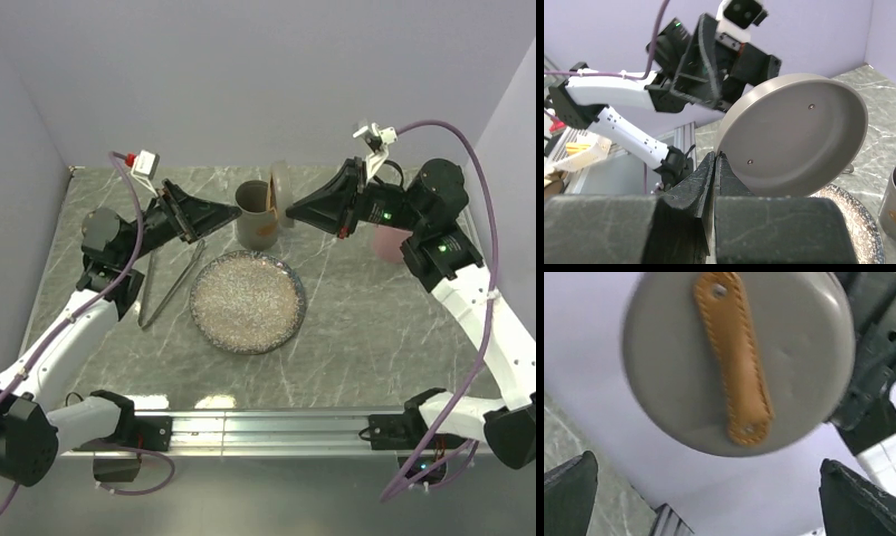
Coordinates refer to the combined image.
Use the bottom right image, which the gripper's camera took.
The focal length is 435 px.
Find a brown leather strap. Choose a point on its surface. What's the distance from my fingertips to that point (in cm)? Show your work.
Where the fingertips would meet: pixel (706, 466), depth ≈ 14.9 cm
Brown leather strap: pixel (732, 354), depth ≈ 18.9 cm
Ahead = object depth − fingertip depth = 18.9 − 14.9 = 4.0 cm
Right of the fingertips ≈ 1.0 cm
Down from the fingertips ≈ -4.4 cm
Total distance = √(ahead² + right² + down²) = √(4.0² + 1.0² + (-4.4)²) = 6.0 cm
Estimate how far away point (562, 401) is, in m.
0.81
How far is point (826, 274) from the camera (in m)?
0.19
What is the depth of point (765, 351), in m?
0.20
